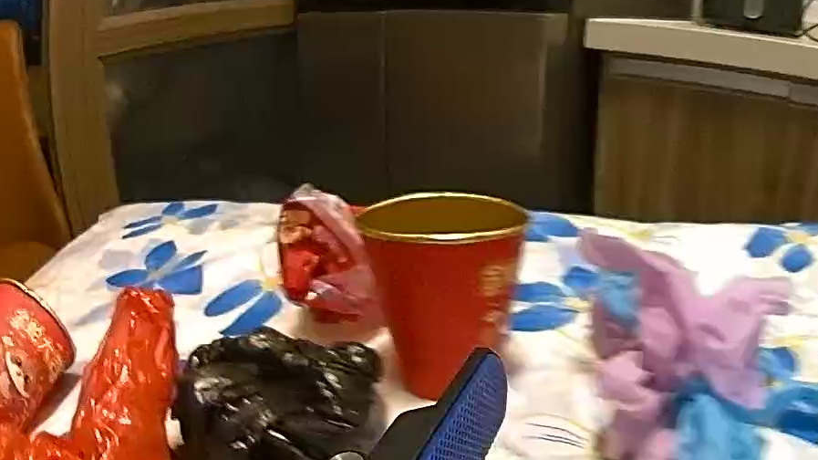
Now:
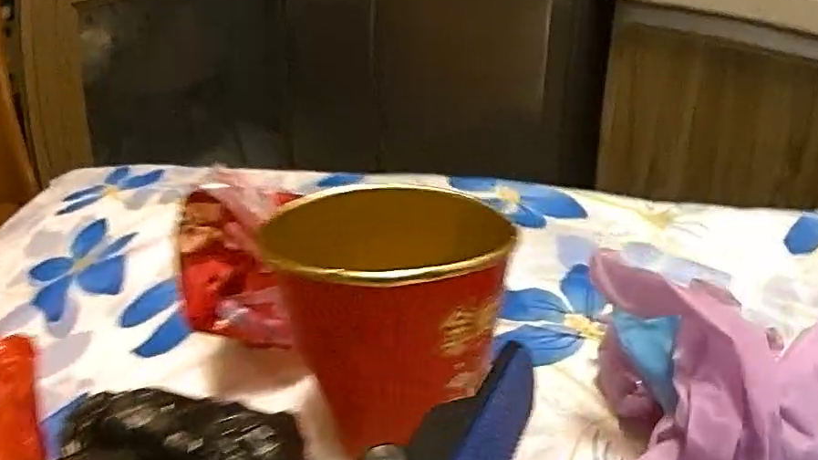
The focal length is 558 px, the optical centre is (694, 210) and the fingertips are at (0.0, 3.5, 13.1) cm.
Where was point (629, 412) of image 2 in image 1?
[610, 350]
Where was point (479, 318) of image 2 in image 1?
[507, 271]
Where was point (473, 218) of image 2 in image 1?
[502, 212]
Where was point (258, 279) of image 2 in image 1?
[336, 267]
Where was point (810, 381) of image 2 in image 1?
[724, 308]
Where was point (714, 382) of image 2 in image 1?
[659, 305]
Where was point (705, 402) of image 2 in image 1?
[654, 319]
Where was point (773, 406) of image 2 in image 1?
[698, 321]
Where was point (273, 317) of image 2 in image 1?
[348, 293]
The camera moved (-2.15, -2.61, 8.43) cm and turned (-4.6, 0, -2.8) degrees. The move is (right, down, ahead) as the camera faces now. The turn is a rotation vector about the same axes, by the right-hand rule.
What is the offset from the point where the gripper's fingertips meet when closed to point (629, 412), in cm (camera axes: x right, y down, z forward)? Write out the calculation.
In image 1: (610, 350)
Lens distortion: small
Corrected for the turn = (610, 350) rotated by (4.6, 0, 2.8) degrees = (606, 299)
Disparity in y = 299 − 412 = -113 px
Pixels from centre = 299 − 210 = 89 px
Depth = (focal length × move down − pixels from centre × move ahead) / disparity = (558 × (-2.61) − 89 × 8.43) / (-113) = (-1456.38 − 750.27) / (-113) = -2206.65 / (-113) = 19.5 cm
Right of the camera ≈ -2.4 cm
Down from the camera ≈ 7.5 cm
From the fingertips = (right, down, depth) − fingertips = (-2.4, 7.5, 19.5) − (0.0, 3.5, 13.1) = (-2.4, 4.0, 6.4) cm
Would the fingertips close on that exact spot? no
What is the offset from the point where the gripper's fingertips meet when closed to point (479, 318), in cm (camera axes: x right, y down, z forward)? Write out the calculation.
In image 1: (507, 271)
Lens distortion: small
Corrected for the turn = (507, 271) rotated by (4.6, 0, 2.8) degrees = (506, 217)
Disparity in y = 217 − 318 = -101 px
Pixels from centre = 217 − 210 = 7 px
Depth = (focal length × move down − pixels from centre × move ahead) / disparity = (558 × (-2.61) − 7 × 8.43) / (-101) = (-1456.38 − 59.01) / (-101) = -1515.39 / (-101) = 15.0 cm
Right of the camera ≈ -6.2 cm
Down from the camera ≈ 3.1 cm
From the fingertips = (right, down, depth) − fingertips = (-6.2, 3.1, 15.0) − (0.0, 3.5, 13.1) = (-6.2, -0.4, 1.9) cm
Would the fingertips close on that exact spot? no
